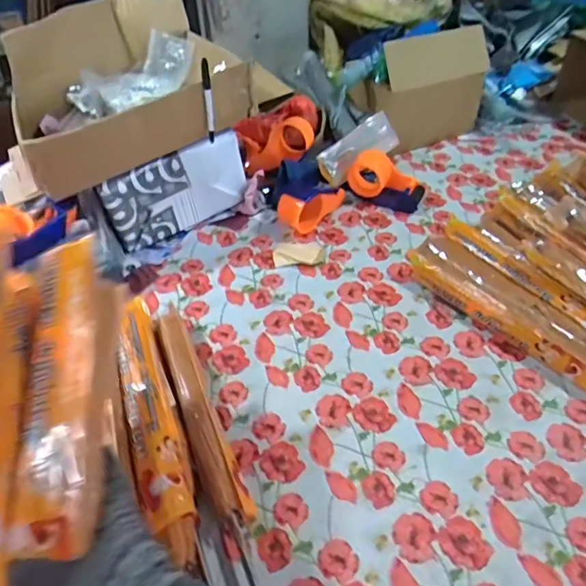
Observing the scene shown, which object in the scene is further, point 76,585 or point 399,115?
point 399,115

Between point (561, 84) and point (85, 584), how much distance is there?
1345 millimetres

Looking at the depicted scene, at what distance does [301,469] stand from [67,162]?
55.1 centimetres

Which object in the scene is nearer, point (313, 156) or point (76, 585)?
point (76, 585)

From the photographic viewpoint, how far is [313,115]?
1.042 meters

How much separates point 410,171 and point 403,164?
21 millimetres

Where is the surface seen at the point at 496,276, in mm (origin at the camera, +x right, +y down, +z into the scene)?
(315, -26, 772)

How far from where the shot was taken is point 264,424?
63.3cm

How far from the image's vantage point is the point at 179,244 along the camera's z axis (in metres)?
0.917

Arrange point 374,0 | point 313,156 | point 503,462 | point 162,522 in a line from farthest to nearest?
point 374,0 → point 313,156 → point 503,462 → point 162,522

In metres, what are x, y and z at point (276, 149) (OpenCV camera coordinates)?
(-0.032, -0.281, 0.977)

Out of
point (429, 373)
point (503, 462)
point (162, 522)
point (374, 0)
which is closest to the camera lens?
point (162, 522)

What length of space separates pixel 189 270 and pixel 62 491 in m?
0.543

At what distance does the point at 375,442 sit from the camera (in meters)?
0.611

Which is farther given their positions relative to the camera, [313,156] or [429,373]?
[313,156]

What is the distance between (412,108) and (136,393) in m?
0.993

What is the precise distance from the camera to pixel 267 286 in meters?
0.819

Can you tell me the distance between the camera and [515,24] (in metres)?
1.222

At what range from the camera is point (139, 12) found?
0.865m

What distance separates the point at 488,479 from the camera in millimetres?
573

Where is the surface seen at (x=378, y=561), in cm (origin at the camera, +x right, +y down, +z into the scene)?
(8.8, 27.7, 51.5)

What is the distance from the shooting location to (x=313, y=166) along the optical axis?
100.3 centimetres

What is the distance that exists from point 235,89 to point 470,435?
0.612 meters
